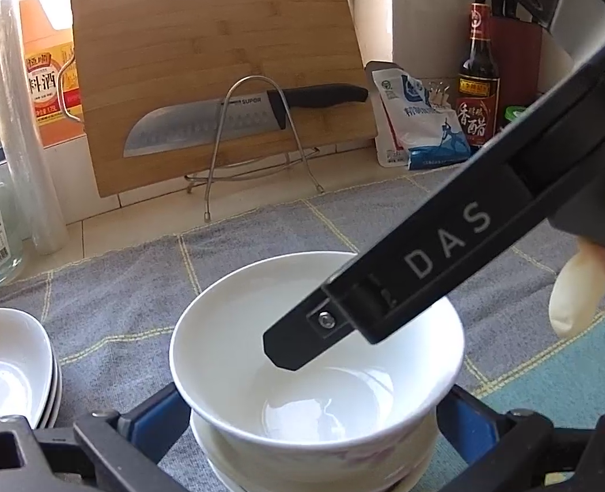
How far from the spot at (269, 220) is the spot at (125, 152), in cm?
Going straight from the spot at (125, 152) to the spot at (269, 220) covers 17.2 cm.
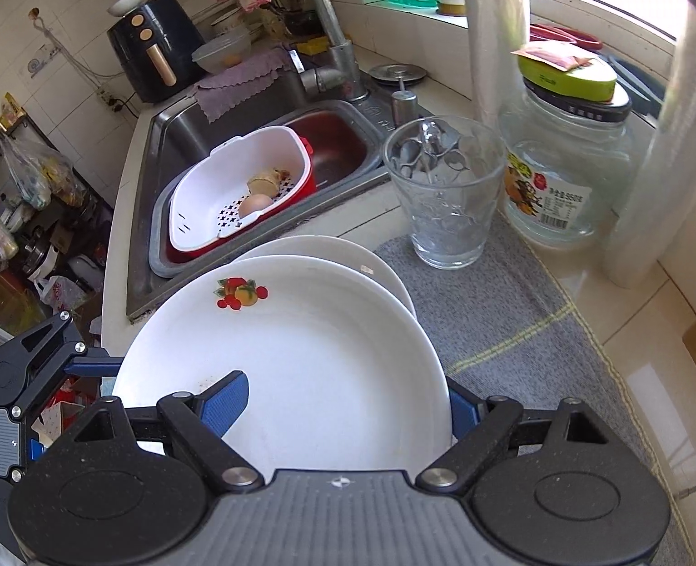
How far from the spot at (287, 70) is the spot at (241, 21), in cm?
Going straight from the spot at (241, 21) to the spot at (287, 70) covers 35.4 cm.
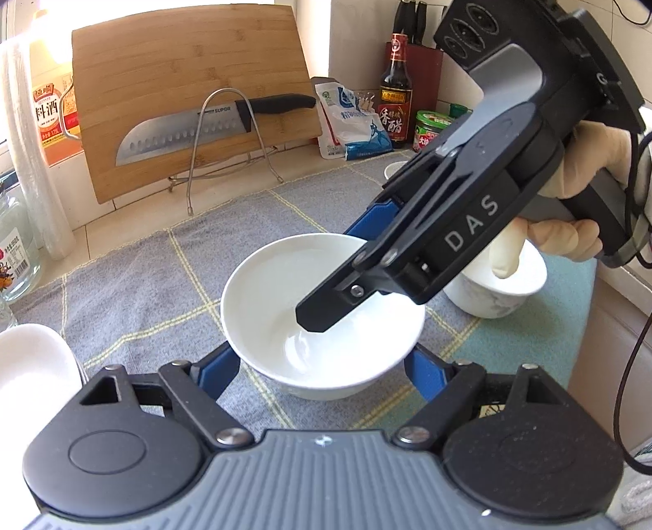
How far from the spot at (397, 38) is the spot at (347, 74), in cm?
Going straight from the spot at (347, 74) to the spot at (397, 38) covers 13.2 cm.
